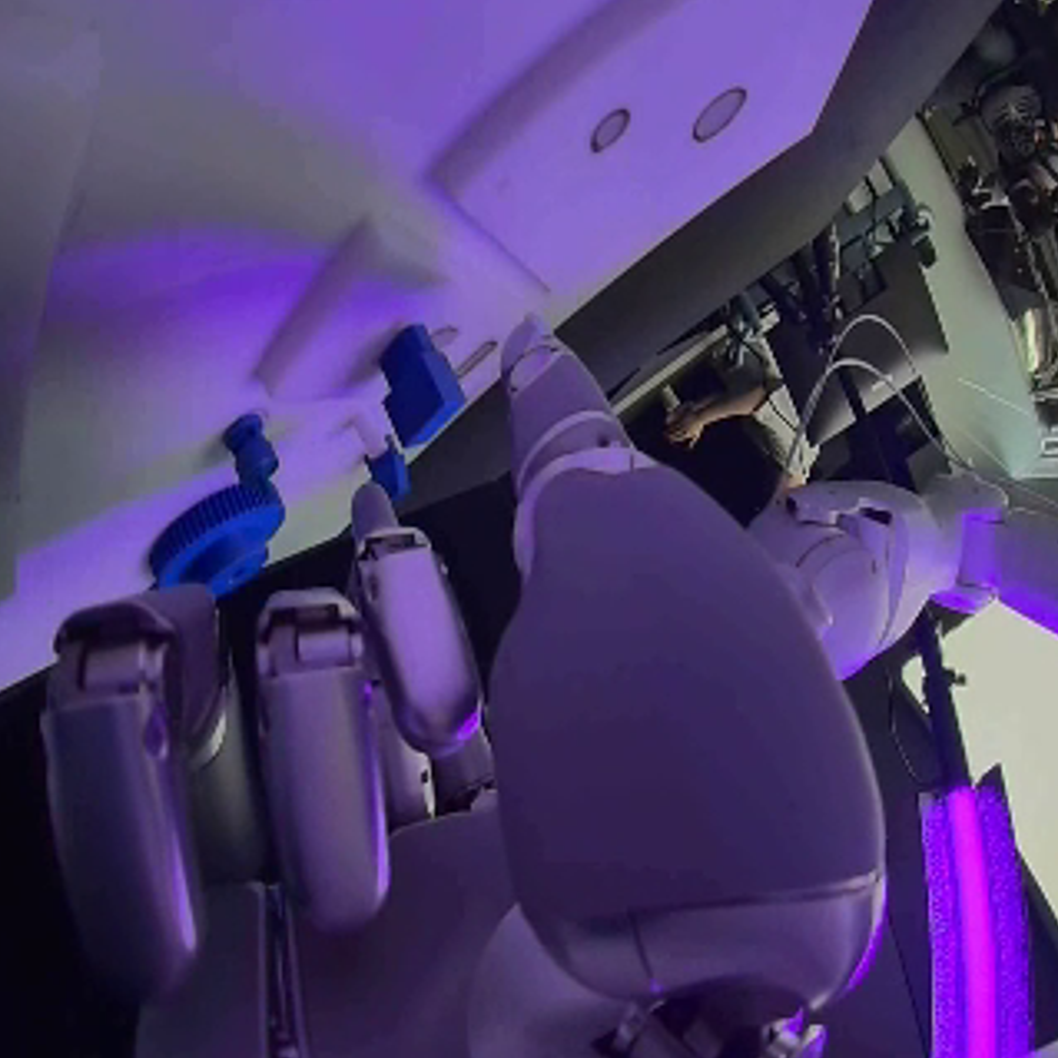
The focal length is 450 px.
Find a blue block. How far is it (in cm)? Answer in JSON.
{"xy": [426, 396], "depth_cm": 12.8}
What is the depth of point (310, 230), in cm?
8.3
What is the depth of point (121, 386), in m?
0.075
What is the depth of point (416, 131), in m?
0.078
